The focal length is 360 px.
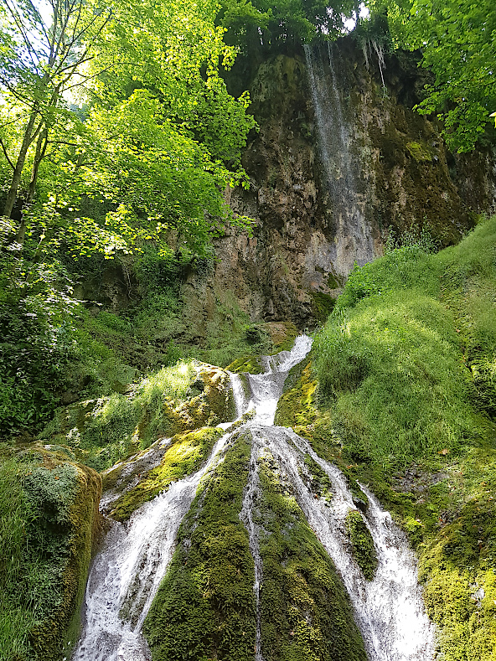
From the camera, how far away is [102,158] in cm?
750

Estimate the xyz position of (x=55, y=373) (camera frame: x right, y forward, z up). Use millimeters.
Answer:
(-4030, 7445, -895)

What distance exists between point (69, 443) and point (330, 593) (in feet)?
17.0

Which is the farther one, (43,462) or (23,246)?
(23,246)

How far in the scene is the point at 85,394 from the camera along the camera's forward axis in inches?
307

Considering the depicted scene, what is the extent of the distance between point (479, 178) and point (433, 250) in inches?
334

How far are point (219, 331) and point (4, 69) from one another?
28.3 feet

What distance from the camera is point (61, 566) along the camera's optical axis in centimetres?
309

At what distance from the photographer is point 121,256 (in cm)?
1213

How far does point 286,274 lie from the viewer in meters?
14.8

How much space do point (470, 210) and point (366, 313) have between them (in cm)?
1148

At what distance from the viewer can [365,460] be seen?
16.6ft

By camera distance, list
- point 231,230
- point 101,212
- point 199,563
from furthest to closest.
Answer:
point 231,230 → point 101,212 → point 199,563

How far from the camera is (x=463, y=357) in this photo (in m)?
6.02

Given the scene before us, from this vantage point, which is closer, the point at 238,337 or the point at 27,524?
the point at 27,524

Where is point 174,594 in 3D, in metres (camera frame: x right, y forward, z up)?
(-0.66, 3.21, -2.38)

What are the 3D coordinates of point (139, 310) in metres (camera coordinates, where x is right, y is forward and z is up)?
(-3.57, 11.71, 0.66)

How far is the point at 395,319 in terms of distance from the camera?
701cm

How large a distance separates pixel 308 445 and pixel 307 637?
237 centimetres

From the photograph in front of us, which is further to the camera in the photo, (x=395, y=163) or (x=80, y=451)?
(x=395, y=163)

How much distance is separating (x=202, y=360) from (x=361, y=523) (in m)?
7.40

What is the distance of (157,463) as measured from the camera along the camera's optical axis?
5294 mm

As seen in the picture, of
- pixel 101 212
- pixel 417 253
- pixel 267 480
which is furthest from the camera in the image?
pixel 101 212
